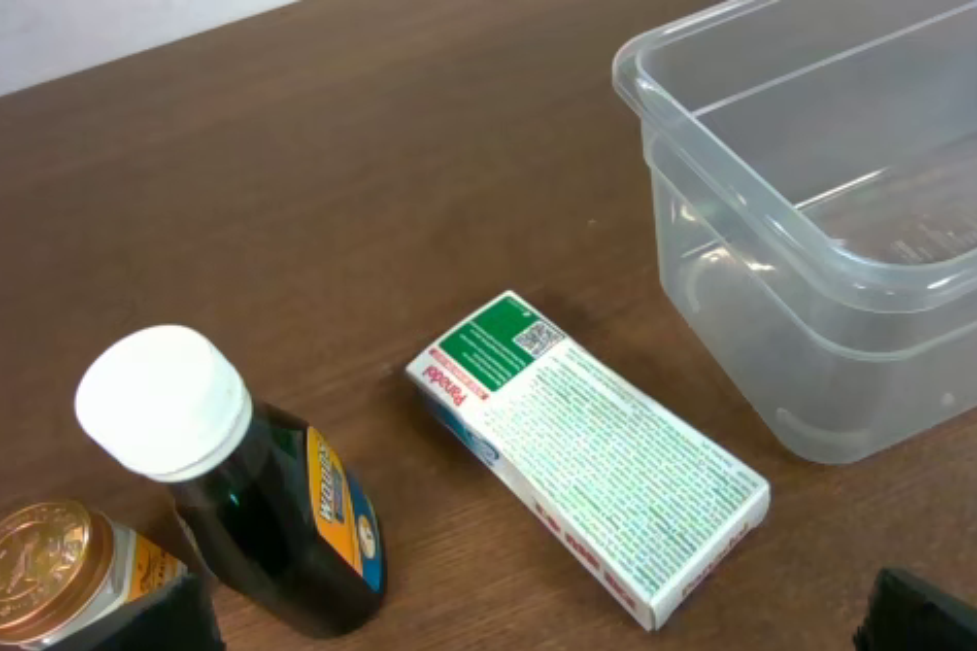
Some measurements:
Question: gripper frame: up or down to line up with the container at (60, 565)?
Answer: down

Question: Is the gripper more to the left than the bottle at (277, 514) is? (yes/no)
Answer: no

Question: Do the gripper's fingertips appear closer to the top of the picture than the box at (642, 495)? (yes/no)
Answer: no

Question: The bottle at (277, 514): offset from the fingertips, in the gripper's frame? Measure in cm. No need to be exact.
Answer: 7 cm to the left; 3 cm down; 6 cm forward

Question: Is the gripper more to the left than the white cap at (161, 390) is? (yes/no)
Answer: no

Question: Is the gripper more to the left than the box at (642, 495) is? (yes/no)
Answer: yes

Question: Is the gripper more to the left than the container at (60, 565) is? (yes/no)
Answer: no

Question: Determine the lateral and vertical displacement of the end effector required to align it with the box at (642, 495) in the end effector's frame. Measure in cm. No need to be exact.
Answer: 3 cm to the right; 5 cm down

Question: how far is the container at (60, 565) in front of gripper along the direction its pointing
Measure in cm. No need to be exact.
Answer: about 7 cm

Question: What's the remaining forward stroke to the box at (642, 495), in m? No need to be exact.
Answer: about 0.09 m

